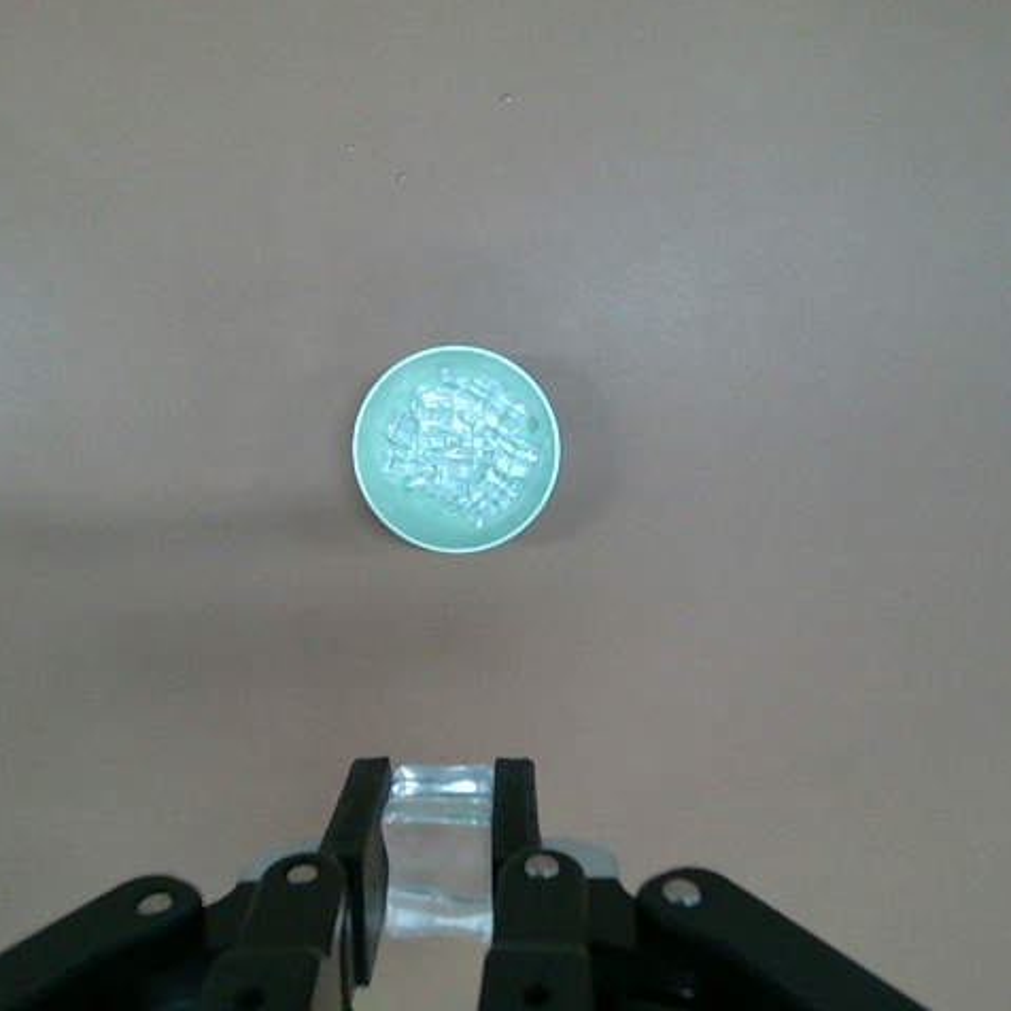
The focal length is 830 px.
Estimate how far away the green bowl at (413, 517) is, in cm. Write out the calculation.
Real size ≈ 13.6 cm
Opposite edges: (456, 347), (456, 553)
Apparent size = 553 − 347 = 206 px
Depth = focal length × real size ÷ apparent size = 830 × 13.6 ÷ 206 = 54.8 cm
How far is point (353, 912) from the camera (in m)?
0.123
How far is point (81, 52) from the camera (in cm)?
55.1
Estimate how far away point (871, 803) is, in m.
0.616
